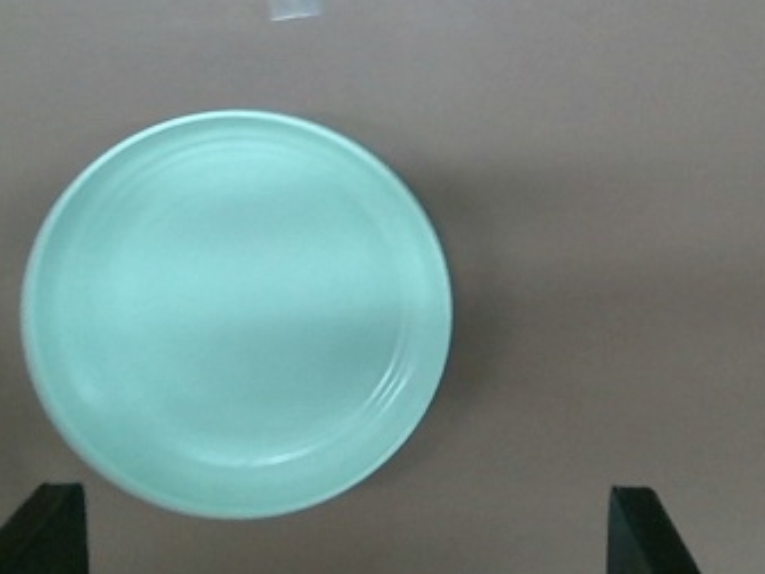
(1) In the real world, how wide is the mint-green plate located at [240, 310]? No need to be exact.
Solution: Just about 20 cm.
